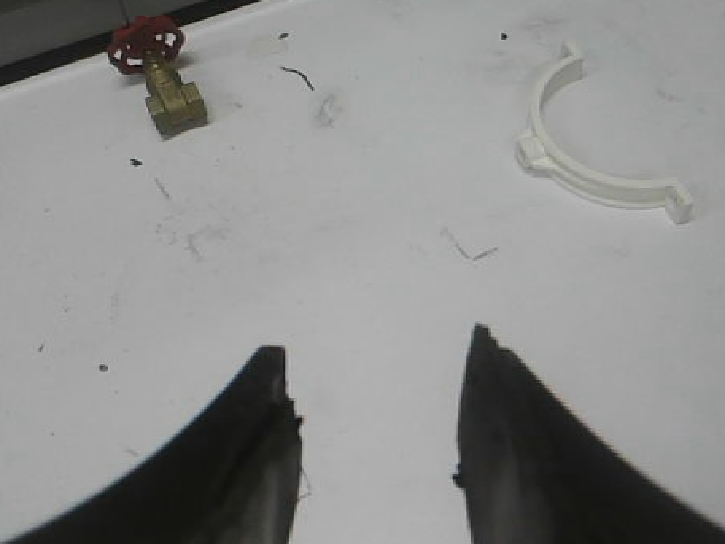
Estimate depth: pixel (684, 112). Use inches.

19.6 inches

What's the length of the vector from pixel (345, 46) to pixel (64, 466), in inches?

12.9 inches

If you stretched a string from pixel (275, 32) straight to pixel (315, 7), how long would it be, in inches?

1.5 inches

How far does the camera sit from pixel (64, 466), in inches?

15.5 inches

